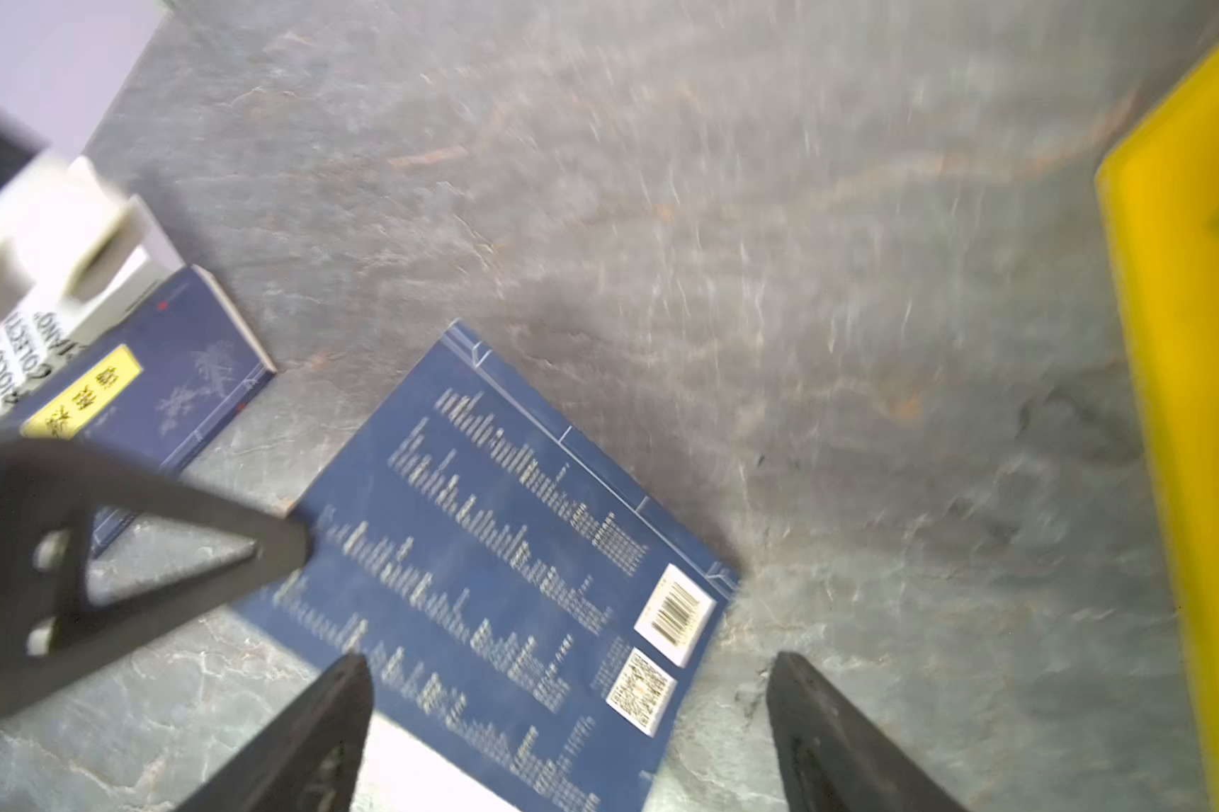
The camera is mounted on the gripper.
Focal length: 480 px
Tell me the width of the navy book at [525, 597] in the real world.
17.8 cm
